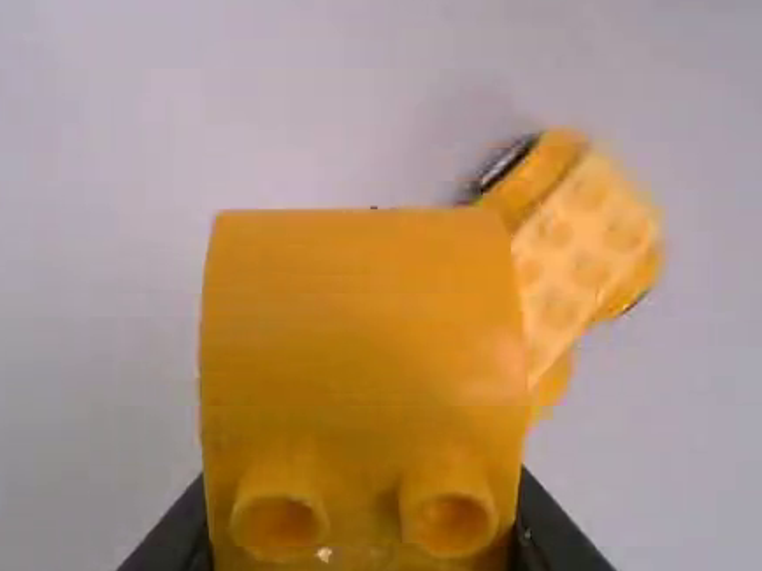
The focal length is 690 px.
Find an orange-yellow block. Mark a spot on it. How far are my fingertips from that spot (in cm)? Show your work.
Where the fingertips would meet: pixel (361, 492), depth ~ 9.5 cm
Orange-yellow block: pixel (364, 361), depth ~ 7.2 cm
Forward = object depth - fingertip depth = 7.2 - 9.5 = -2.3 cm
Right of the fingertips ~ 0.0 cm
Down from the fingertips ~ -2.2 cm
Distance = sqrt(forward**2 + right**2 + down**2) = sqrt((-2.3)**2 + 0.0**2 + (-2.2)**2) = 3.2 cm
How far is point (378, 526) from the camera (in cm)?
7.5
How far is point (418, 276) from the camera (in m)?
0.077
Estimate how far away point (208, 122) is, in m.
0.215
